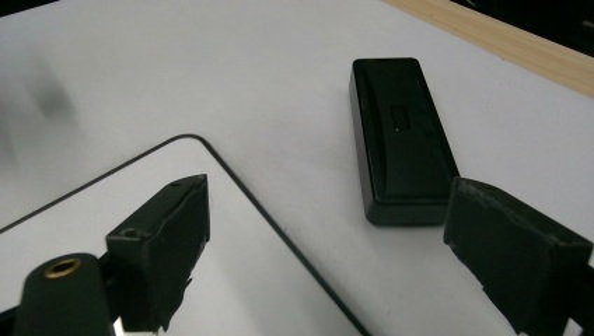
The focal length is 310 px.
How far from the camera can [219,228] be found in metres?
0.175

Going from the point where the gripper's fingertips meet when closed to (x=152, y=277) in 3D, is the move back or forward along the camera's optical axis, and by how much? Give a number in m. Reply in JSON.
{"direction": "back", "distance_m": 0.049}

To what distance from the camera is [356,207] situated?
182 millimetres

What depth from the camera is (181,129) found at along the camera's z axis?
23.0 cm

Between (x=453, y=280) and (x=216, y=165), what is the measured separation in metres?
0.154

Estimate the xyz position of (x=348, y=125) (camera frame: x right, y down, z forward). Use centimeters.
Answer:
(3.8, -3.1, 22.2)

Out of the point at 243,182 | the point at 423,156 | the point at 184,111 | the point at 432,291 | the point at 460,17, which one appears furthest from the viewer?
the point at 460,17

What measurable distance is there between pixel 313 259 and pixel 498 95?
0.195 metres

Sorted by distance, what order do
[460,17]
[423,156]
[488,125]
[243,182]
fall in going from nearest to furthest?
[423,156] → [243,182] → [488,125] → [460,17]

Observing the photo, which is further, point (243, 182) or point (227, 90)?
point (227, 90)

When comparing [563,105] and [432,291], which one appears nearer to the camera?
[432,291]

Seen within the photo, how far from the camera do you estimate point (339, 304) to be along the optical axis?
0.488 ft

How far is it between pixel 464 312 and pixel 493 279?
8.6 centimetres

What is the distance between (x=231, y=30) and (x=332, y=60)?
0.116 m

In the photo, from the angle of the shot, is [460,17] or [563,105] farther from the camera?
[460,17]

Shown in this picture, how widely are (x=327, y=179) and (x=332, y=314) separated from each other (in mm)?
80

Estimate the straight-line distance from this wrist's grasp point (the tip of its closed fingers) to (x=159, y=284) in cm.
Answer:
6.3

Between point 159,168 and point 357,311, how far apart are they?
0.499 ft

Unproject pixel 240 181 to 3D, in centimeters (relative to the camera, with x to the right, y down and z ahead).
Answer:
(-3.6, 0.9, 19.7)

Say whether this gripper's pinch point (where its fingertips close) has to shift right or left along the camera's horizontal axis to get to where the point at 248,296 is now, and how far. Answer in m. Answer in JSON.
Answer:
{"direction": "left", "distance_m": 0.033}

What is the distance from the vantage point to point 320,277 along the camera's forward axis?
15.6 centimetres

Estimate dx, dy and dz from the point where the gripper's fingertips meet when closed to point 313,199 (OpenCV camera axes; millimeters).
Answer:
(1, 13, 75)

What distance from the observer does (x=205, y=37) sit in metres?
0.307

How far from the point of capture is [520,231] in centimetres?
6.9

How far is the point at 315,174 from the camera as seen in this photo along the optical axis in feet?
0.650

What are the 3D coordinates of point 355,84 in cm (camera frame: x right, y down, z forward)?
(4.1, -5.8, 21.3)

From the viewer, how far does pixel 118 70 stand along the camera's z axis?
28.2cm
